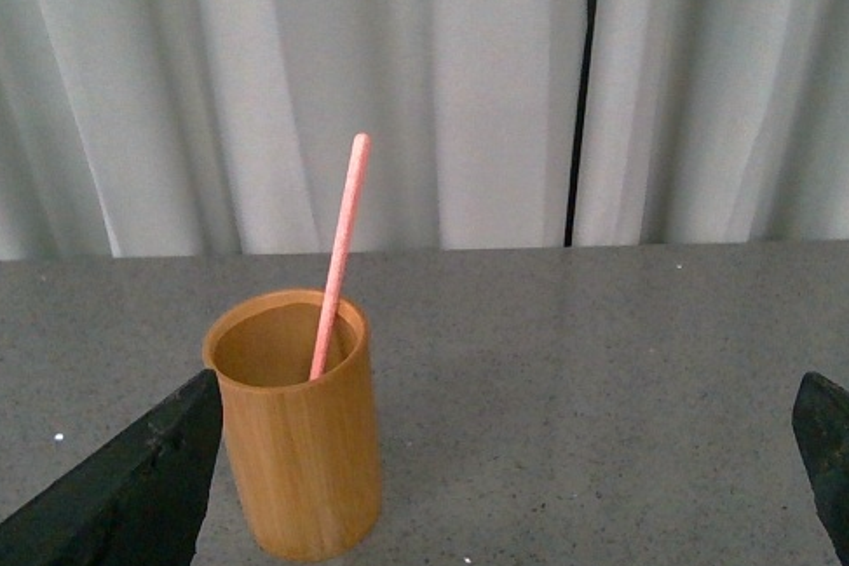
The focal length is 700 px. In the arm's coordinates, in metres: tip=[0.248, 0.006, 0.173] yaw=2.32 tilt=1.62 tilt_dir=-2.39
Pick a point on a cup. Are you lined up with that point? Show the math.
Cup: at (300, 436)
Going straight down, the gripper lands: below the image
Gap right in the image ≈ -0.077 m
Gap up in the image ≈ 0.166 m
Image right, in the arm's axes = (cos(yaw), sin(yaw)) = (cos(2.32), sin(2.32)) = (-0.681, 0.732)
Image up, in the arm's axes = (-sin(yaw), cos(yaw)) = (-0.732, -0.681)
Move = gap right × image right + gap up × image up = -0.077 × (-0.681, 0.732) + 0.166 × (-0.732, -0.681) = (-0.069, -0.169) m
New position = tip + move = (0.248, 0.006) + (-0.069, -0.169) = (0.179, -0.163) m
Distance to move = √((-0.069)² + (-0.169)²) = 0.183 m
Lined up (within 0.02 m)? 0.183 ≥ 0.02, so no
